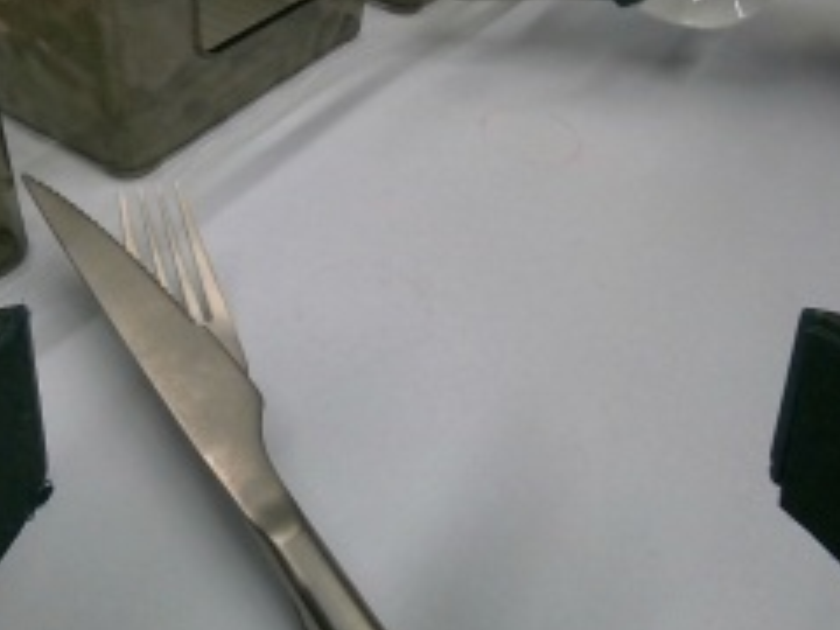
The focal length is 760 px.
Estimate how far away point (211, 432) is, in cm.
17.2
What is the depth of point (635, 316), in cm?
23.2
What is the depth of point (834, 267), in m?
0.259
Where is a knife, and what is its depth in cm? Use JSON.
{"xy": [208, 393], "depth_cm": 17.8}
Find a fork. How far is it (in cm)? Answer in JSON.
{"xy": [162, 239], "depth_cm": 23.5}
